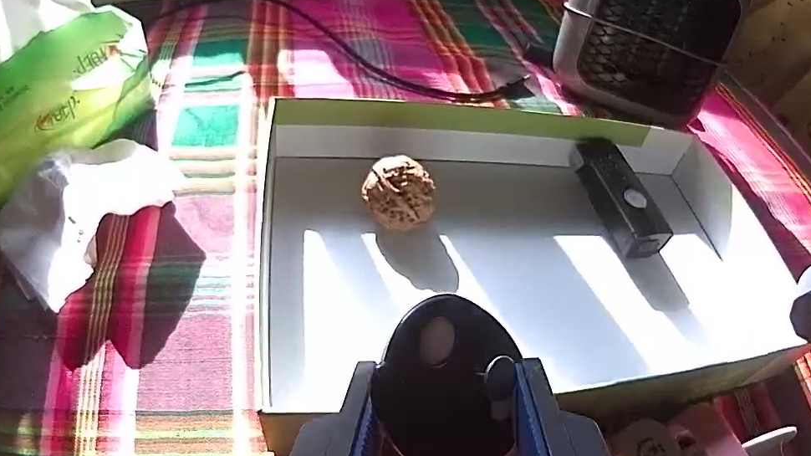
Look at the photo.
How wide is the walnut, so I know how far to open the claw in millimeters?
28 millimeters.
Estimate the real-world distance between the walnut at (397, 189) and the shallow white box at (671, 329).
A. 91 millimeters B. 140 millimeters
B. 140 millimeters
